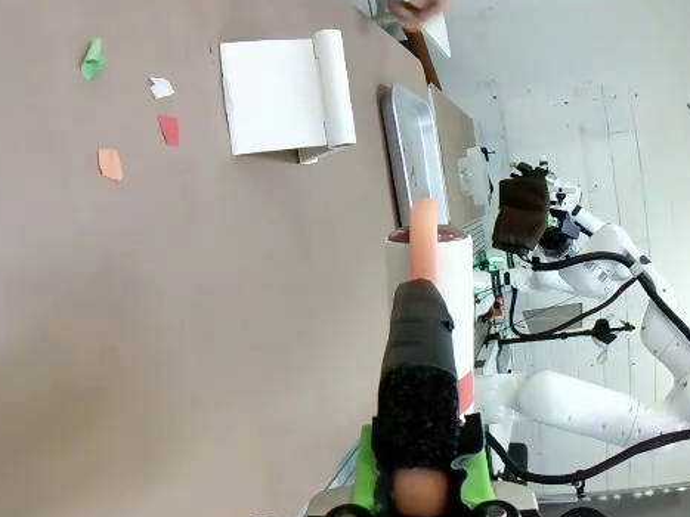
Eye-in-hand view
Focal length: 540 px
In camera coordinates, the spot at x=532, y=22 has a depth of 356 cm.
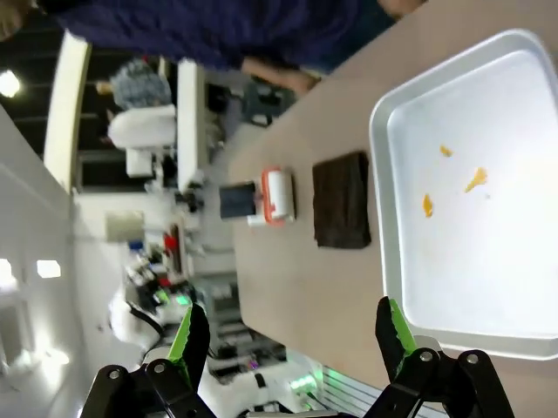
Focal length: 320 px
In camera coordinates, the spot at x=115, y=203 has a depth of 531 cm.
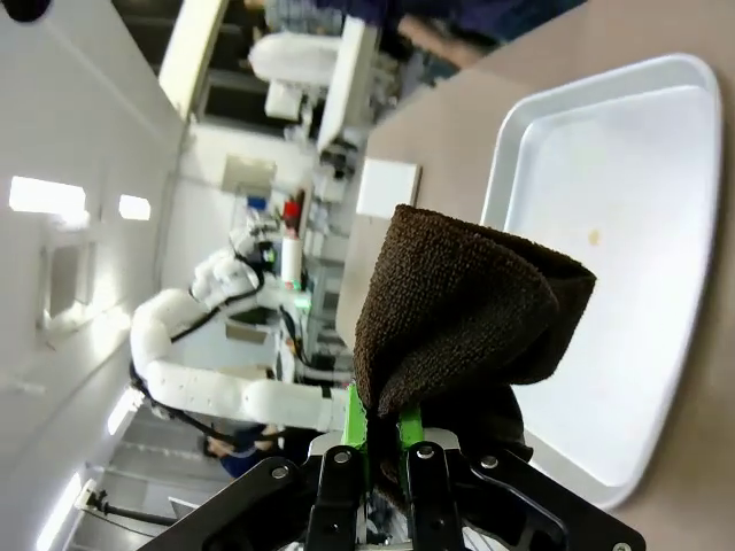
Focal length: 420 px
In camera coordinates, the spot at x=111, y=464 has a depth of 337 cm.
